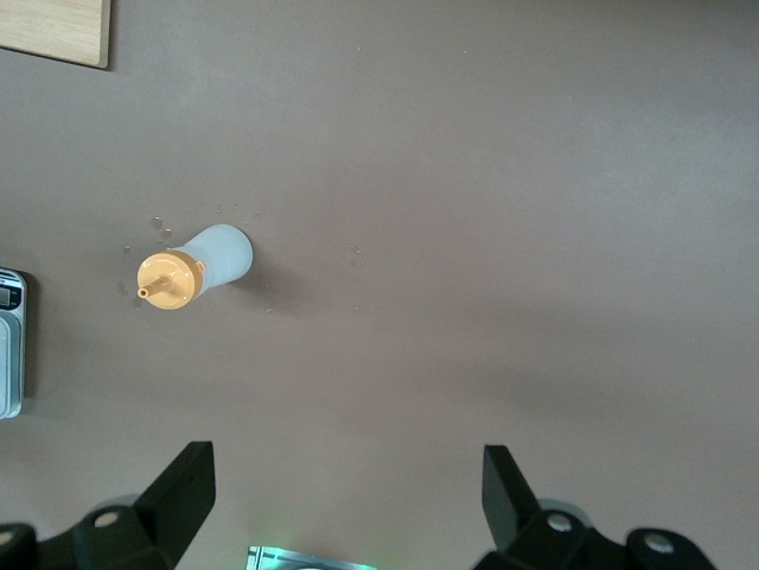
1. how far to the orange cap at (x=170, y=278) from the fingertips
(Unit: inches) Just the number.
12.4
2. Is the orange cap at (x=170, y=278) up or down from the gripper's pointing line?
up
